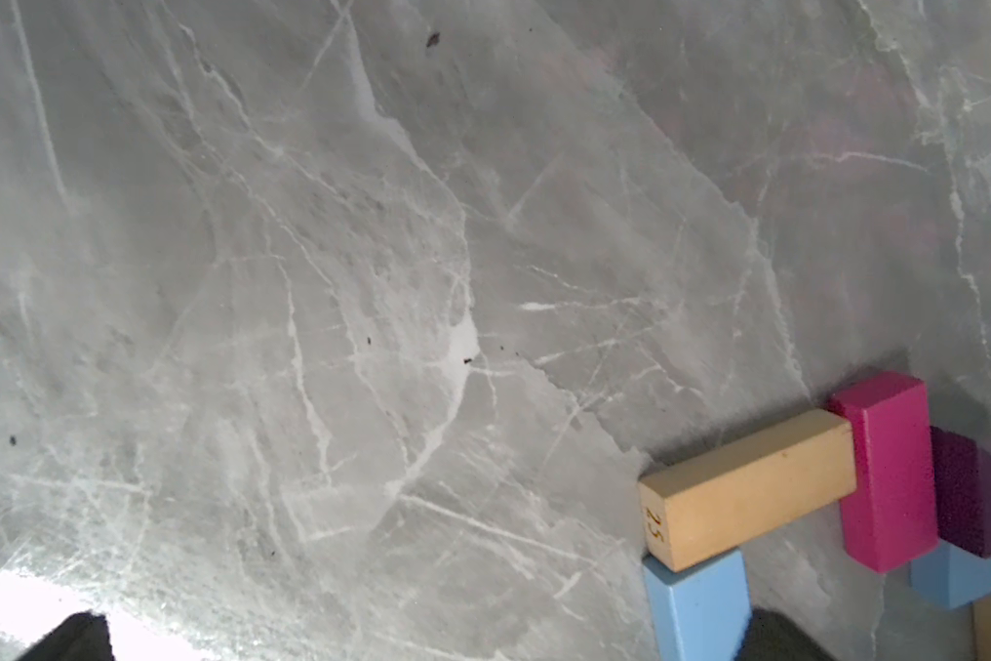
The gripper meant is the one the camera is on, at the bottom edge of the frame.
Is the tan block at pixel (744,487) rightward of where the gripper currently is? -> Yes
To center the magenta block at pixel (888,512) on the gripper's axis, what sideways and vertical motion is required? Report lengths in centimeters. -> right: 16, down: 9
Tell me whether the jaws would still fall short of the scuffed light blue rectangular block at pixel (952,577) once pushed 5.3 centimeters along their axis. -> Yes
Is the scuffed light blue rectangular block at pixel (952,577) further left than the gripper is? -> No
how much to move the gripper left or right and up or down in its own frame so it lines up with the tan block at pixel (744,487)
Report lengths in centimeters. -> right: 10, down: 6
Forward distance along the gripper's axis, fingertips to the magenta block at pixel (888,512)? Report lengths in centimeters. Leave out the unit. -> 11
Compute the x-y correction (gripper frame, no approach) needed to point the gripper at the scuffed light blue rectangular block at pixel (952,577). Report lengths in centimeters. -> right: 19, down: 12
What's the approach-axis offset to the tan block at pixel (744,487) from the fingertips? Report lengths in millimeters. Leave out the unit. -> 96
